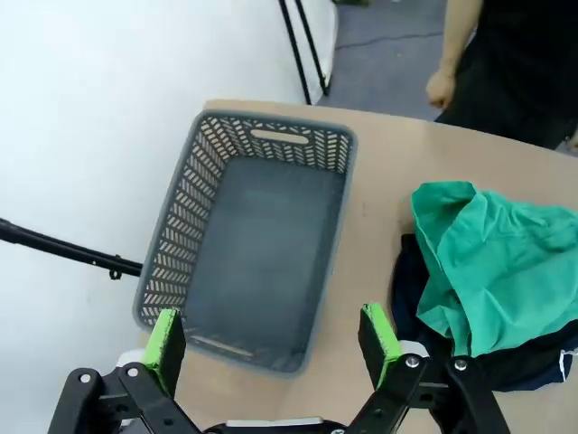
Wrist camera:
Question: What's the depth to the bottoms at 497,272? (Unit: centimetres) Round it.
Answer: 38

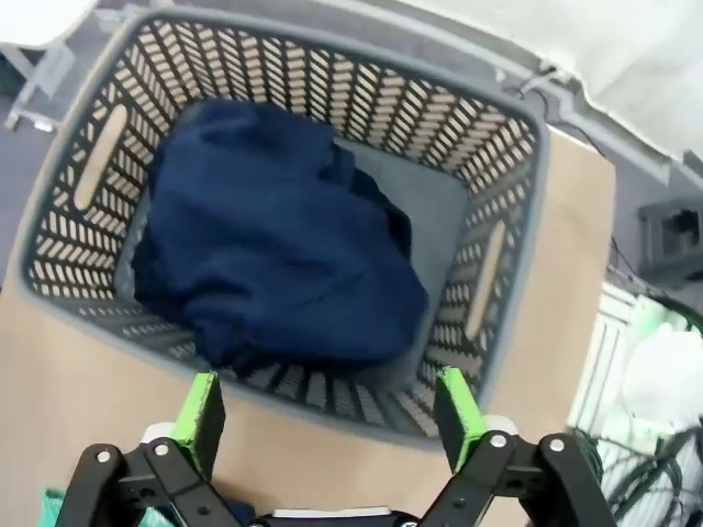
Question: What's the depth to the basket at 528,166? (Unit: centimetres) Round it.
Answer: 23

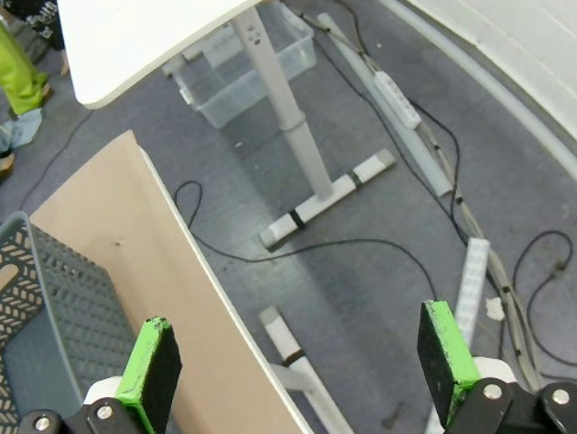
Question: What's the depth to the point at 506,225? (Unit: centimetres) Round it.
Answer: 120

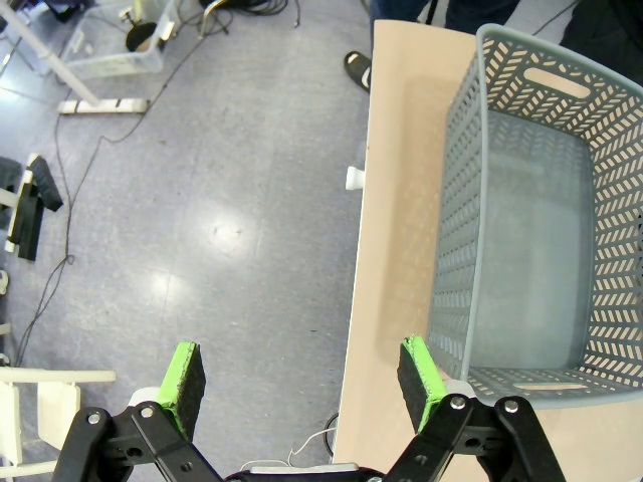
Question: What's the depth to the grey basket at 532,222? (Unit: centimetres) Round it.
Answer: 35

